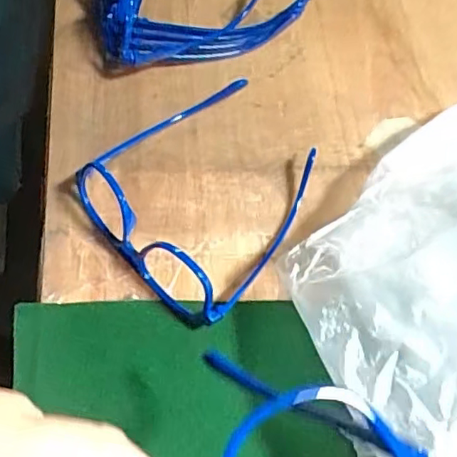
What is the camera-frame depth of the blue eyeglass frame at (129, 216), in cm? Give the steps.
Opposite edges: (161, 302), (315, 148)
Physical size across the line of sight ≈ 13.2 cm
Size in the image = √((315 - 161)² + (302 - 148)²) = 218 px
Focal length ≈ 570 px
Depth = focal length · physical size / size in the image = 570 · 13.2 / 218 = 34.5 cm
